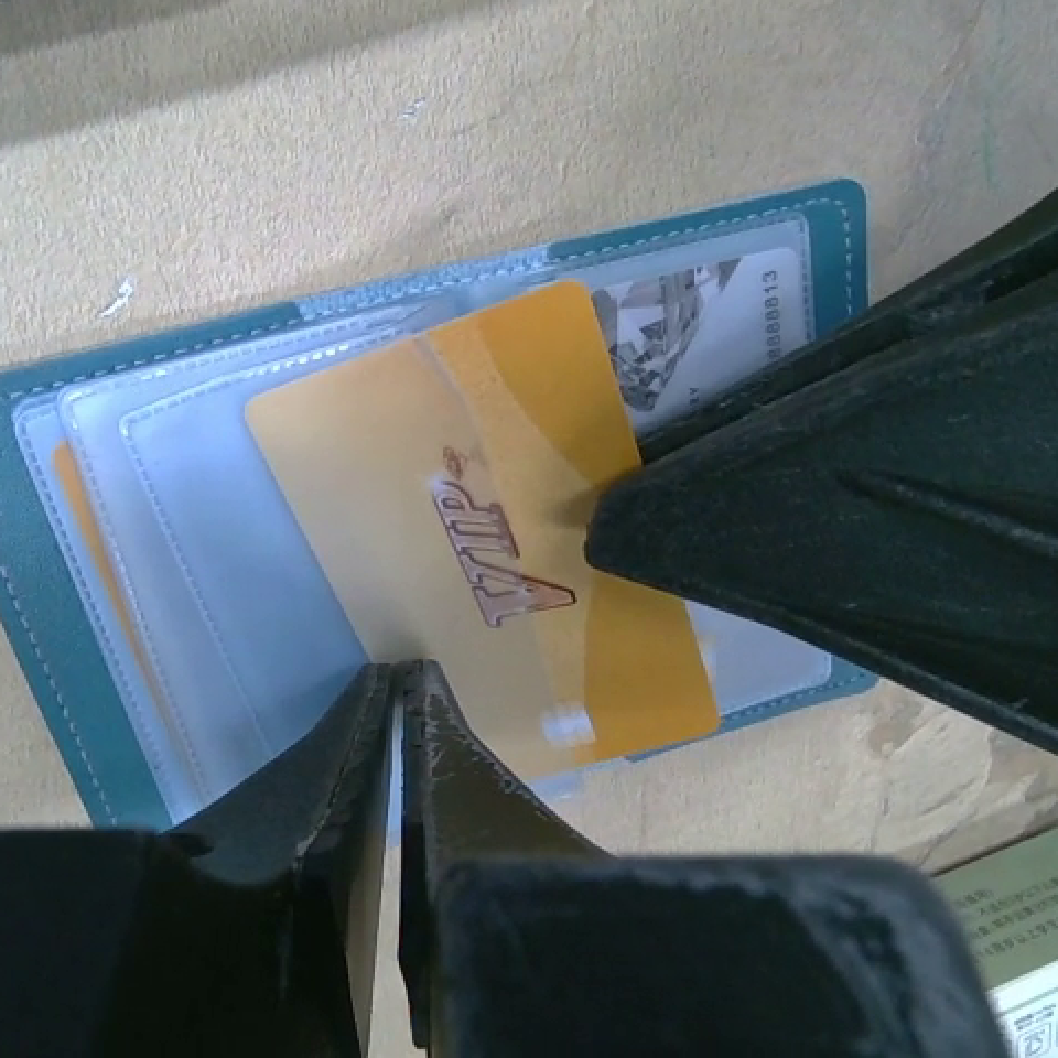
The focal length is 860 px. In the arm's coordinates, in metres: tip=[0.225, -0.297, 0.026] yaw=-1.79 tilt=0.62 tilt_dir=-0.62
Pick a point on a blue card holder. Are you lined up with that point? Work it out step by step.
Blue card holder: at (9, 519)
Going straight down, the gripper lands at: (381, 650)
Error right in the image ≈ -0.060 m
Error up in the image ≈ 0.031 m
Image right, in the arm's axes = (cos(yaw), sin(yaw)) = (cos(-1.79), sin(-1.79)) = (-0.217, -0.976)
Image up, in the arm's axes = (-sin(yaw), cos(yaw)) = (0.976, -0.217)
Move = error right · image right + error up · image up = -0.060 · (-0.217, -0.976) + 0.031 · (0.976, -0.217) = (0.043, 0.052) m
New position = tip + move = (0.225, -0.297) + (0.043, 0.052) = (0.268, -0.245) m
Length of the move = √(0.043² + 0.052²) = 0.067 m
Lined up (within 0.02 m)? 0.067 ≥ 0.02, so no
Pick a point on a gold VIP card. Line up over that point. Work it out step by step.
Gold VIP card: at (446, 461)
Going straight down, the gripper lands at: (381, 650)
Error right in the image ≈ 0.007 m
Error up in the image ≈ 0.039 m
Image right, in the arm's axes = (cos(yaw), sin(yaw)) = (cos(-1.79), sin(-1.79)) = (-0.217, -0.976)
Image up, in the arm's axes = (-sin(yaw), cos(yaw)) = (0.976, -0.217)
Move = error right · image right + error up · image up = 0.007 · (-0.217, -0.976) + 0.039 · (0.976, -0.217) = (0.037, -0.015) m
New position = tip + move = (0.225, -0.297) + (0.037, -0.015) = (0.262, -0.312) m
Length of the move = √(0.037² + (-0.015)²) = 0.040 m
Already lined up (within 0.02 m)? 0.040 ≥ 0.02, so no
